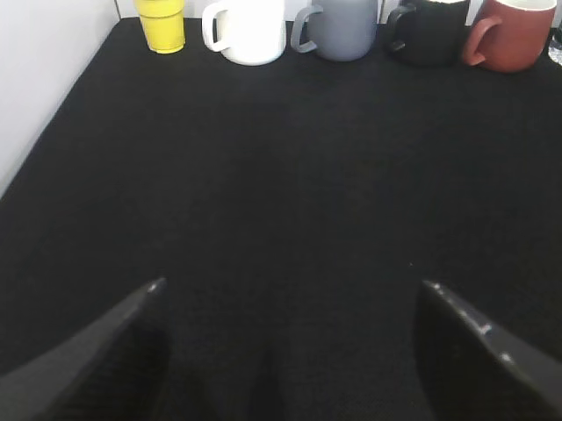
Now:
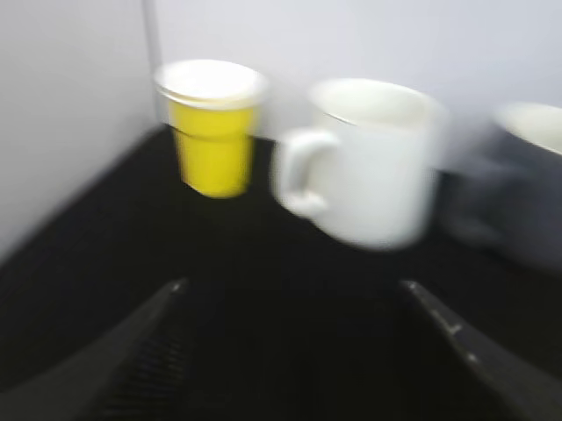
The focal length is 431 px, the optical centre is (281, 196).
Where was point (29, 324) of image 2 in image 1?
[100, 121]
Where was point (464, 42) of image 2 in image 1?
out of view
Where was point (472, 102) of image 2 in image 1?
out of view
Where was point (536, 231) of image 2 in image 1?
[331, 45]
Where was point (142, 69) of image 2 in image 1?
out of view
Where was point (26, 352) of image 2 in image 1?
[106, 129]
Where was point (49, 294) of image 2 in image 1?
[102, 111]
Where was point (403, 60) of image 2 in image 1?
out of view
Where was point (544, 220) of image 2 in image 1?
[332, 39]
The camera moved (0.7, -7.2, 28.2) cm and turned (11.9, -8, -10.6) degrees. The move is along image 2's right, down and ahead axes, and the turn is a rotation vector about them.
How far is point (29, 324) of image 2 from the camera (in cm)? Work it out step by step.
Same point in image 1: (100, 121)
Lens distortion: small
With the camera's turn undone = (100, 121) rotated by (-11.9, 8, 10.6) degrees = (178, 188)
Shift in x = 178 - 29 = 149 px
Pixels from centre = 178 - 281 = -103 px
Depth = (focal length · move right - pixels from centre · move ahead) / shift = (431 · 0.7 - (-103) · 28.2) / 149 = (301.7 - (-2904.6)) / 149 = 3206.3 / 149 = 21.5 cm
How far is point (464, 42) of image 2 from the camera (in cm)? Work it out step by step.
Same point in image 1: out of view, so can't triangulate
Depth by eye ≈ 33.3 cm
